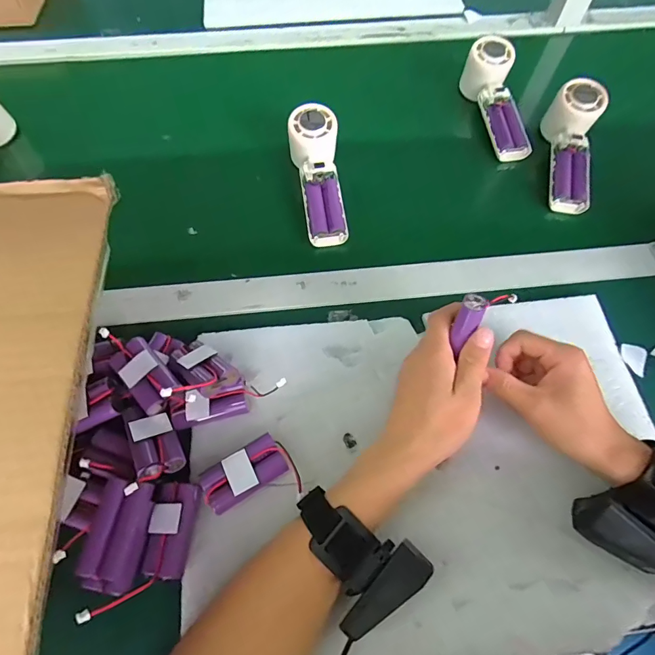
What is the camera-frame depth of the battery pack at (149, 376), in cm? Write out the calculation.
Edge pixels: (125, 345), (166, 404)
Actual size across the view ≈ 6.3 cm
Size in the image = √((166 − 125)² + (404 − 345)²) = 72 px
Focal length ≈ 410 px
Depth = focal length × actual size ÷ size in the image = 410 × 6.3 ÷ 72 = 35.9 cm
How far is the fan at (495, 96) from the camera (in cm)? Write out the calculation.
Edge pixels: (481, 37), (503, 162)
Actual size across the view ≈ 16.5 cm
Size in the image = √((503 − 481)² + (162 − 37)²) = 127 px
Depth = focal length × actual size ÷ size in the image = 410 × 16.5 ÷ 127 = 53.3 cm
